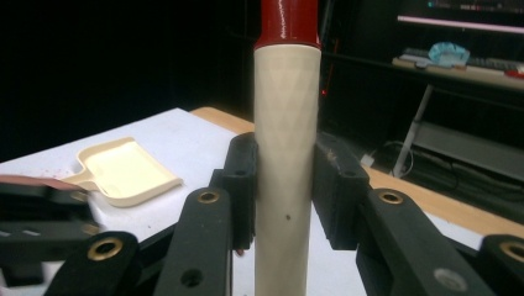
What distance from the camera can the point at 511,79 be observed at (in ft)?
3.070

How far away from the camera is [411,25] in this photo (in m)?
1.420

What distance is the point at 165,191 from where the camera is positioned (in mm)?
394

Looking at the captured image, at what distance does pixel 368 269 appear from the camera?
71mm

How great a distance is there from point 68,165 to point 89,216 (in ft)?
1.199

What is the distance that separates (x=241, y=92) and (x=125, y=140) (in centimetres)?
119.5

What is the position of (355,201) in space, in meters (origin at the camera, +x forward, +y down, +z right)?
(0.077, 0.015, 0.027)

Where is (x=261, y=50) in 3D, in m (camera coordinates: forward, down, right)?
(0.090, -0.033, 0.000)

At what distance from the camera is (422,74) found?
100.2 cm

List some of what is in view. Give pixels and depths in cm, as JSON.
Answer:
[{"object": "brush handle", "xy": [287, 142], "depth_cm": 9.1}]

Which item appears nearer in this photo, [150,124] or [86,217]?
[86,217]

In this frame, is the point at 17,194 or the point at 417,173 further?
the point at 417,173

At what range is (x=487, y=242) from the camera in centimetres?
6.1

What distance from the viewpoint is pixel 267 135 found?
0.092 meters

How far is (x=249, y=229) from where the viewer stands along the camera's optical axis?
80 millimetres

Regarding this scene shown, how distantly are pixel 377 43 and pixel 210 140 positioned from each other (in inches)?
55.32

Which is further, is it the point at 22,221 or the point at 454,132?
the point at 454,132
